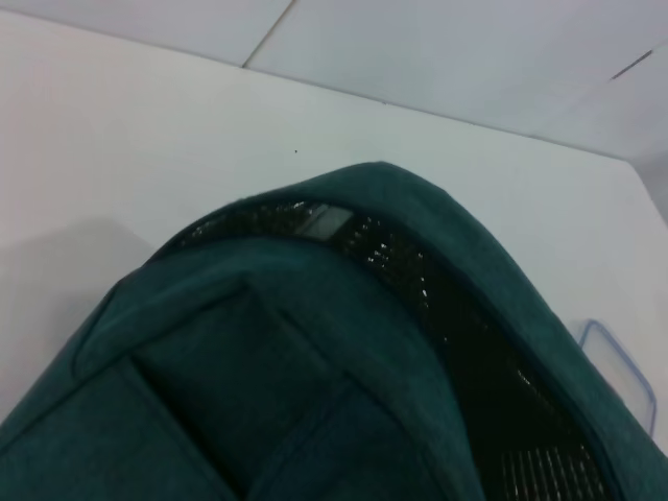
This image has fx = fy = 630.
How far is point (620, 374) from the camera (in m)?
0.612
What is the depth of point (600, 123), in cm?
72.8
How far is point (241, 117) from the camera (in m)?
0.444
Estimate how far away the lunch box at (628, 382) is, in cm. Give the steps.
True size ~ 11.1 cm
Edge pixels: (583, 324), (656, 417)
Size in pixels = sqrt((656 - 583)**2 + (417 - 324)**2) = 118 px
Distance = focal length * true size / size in pixels = 630 * 11.1 / 118 = 59.3 cm
